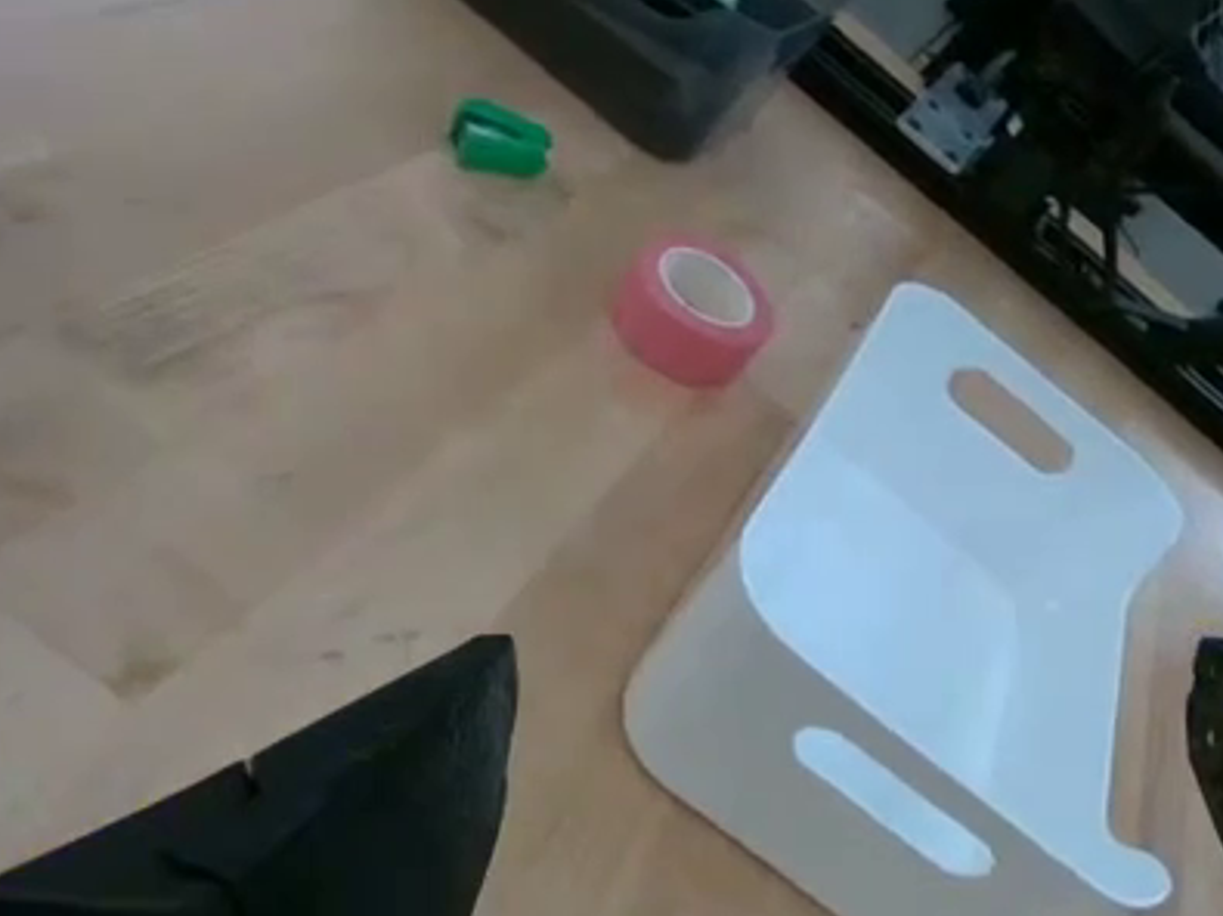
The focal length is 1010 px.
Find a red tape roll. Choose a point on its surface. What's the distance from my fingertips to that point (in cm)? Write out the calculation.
Where the fingertips would meet: at (844, 668), depth ≈ 11.0 cm
Red tape roll: at (692, 314), depth ≈ 37.8 cm
Forward = object depth - fingertip depth = 37.8 - 11.0 = 26.8 cm
Right of the fingertips ≈ -3.2 cm
Down from the fingertips ≈ -8.6 cm
Distance = √(forward² + right² + down²) = √(26.8² + (-3.2)² + (-8.6)²) = 28.3 cm
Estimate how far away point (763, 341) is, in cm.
40.0
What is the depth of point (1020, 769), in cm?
33.6
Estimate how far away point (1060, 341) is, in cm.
61.5
